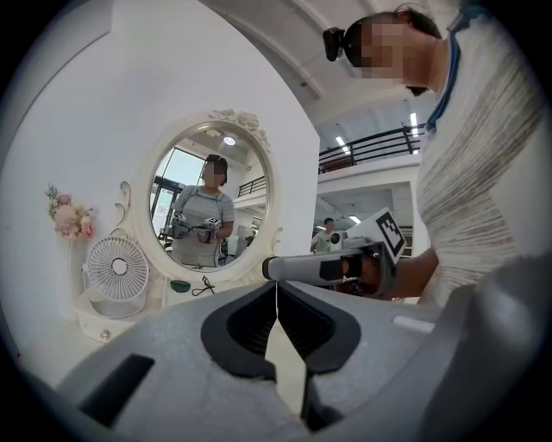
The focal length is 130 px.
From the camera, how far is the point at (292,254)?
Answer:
71.3 cm
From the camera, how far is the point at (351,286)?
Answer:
12.8 cm
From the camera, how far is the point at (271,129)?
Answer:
58.8 cm
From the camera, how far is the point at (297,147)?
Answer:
76.7 cm
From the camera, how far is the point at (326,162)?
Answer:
325.1 cm
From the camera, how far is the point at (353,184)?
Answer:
239.7 cm
